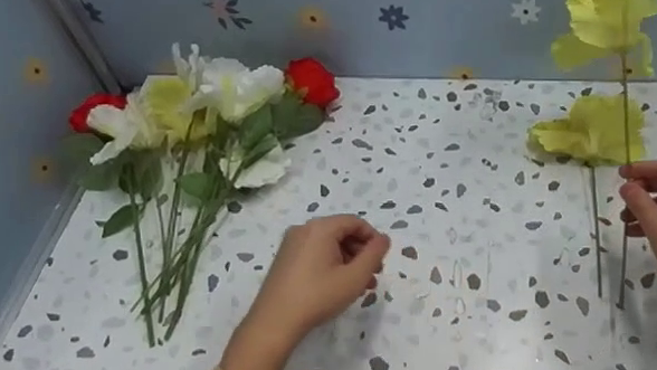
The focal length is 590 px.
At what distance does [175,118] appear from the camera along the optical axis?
0.782 metres

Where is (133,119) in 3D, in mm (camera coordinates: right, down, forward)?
(-238, -82, 764)

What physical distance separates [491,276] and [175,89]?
0.442 metres

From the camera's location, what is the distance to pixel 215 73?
2.337 ft

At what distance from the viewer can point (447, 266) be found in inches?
24.54

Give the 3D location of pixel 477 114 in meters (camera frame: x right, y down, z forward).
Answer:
(0.193, -0.092, 0.744)

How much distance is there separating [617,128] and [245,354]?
0.483 m

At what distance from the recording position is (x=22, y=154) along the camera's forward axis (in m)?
0.802

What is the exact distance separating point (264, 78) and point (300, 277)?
315 mm

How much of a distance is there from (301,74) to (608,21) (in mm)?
376

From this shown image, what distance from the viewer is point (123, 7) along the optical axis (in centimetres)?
82.0

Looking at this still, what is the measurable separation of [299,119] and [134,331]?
0.999ft

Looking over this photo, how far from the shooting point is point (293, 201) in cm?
72.0

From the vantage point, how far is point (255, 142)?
719 millimetres

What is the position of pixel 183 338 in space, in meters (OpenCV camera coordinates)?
(-0.146, 0.158, 0.638)

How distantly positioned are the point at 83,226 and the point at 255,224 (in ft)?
0.694

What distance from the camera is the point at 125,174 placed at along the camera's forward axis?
77.0 cm

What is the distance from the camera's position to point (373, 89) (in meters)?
0.803
